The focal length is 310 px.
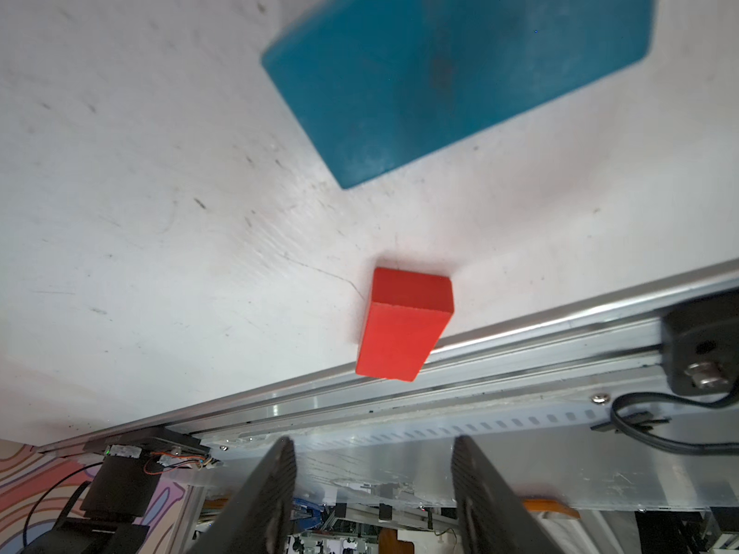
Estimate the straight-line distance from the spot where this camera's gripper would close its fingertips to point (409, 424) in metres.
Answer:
0.152

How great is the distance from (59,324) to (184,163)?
0.156 m

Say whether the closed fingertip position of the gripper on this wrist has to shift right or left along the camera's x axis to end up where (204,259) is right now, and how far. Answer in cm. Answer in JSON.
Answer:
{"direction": "left", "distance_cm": 6.9}

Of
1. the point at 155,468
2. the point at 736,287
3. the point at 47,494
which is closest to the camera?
the point at 736,287

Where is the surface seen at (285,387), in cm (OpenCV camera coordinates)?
(-5.7, 7.0, 21.4)

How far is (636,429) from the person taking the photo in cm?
16.8

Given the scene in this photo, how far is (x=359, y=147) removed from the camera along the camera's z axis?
69 mm

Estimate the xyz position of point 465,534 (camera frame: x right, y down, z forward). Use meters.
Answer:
(0.027, 0.067, 0.085)

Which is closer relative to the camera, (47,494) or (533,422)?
(533,422)

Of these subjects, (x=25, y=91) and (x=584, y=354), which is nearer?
(x=25, y=91)

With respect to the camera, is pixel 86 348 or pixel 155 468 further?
pixel 155 468

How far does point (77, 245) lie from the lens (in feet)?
0.409

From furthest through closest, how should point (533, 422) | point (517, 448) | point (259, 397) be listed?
1. point (517, 448)
2. point (259, 397)
3. point (533, 422)

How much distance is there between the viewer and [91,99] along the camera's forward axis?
8.1 cm

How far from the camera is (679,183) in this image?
0.081 metres

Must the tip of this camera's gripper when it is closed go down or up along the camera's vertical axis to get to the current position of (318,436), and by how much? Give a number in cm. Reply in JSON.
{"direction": "down", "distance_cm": 8.5}

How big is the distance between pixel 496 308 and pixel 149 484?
0.441m

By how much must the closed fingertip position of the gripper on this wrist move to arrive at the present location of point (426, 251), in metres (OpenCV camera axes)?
(0.017, -0.059, 0.014)

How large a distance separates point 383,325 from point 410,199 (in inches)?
1.85

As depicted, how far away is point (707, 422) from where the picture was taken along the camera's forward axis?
7.21 inches

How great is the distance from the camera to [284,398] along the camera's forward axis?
23.5 cm

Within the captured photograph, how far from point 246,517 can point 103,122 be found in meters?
0.099

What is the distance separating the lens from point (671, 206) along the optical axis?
0.282ft

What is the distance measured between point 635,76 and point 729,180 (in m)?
0.043

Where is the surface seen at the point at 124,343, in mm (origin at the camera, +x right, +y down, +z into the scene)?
(-145, 37, 189)

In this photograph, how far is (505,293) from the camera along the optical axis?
0.122 metres

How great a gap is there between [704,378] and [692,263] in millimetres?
58
